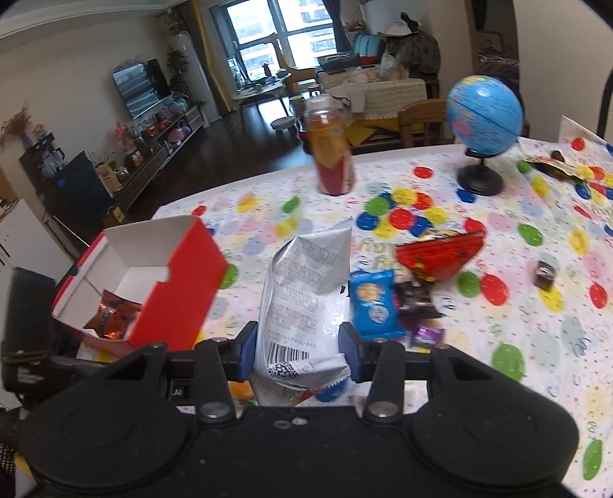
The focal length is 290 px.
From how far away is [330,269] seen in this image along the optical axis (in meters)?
0.158

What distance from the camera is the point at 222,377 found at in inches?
2.77

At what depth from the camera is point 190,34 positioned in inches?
128.12

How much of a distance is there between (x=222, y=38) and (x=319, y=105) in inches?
196.12

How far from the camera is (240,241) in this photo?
0.505 meters

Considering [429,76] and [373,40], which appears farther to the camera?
[373,40]

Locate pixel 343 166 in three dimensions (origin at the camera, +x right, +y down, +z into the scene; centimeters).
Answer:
(7.6, -16.9, 48.5)

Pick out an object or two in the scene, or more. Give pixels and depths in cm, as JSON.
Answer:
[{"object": "red cardboard box", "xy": [169, 284], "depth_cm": 33.3}, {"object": "silver foil snack bag", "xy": [307, 291], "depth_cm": 15.1}]

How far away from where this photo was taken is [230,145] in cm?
315.0

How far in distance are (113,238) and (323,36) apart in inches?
190.96

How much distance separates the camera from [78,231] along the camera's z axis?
182.5cm

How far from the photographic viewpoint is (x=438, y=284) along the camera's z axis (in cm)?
33.8

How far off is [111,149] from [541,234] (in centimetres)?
343.1

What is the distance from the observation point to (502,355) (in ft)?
0.811

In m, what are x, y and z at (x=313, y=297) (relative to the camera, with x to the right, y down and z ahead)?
(0.007, 0.019, 0.151)

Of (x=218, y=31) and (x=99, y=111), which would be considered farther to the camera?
(x=218, y=31)

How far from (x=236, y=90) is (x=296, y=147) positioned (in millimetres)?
2717

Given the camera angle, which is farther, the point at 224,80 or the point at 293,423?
the point at 224,80
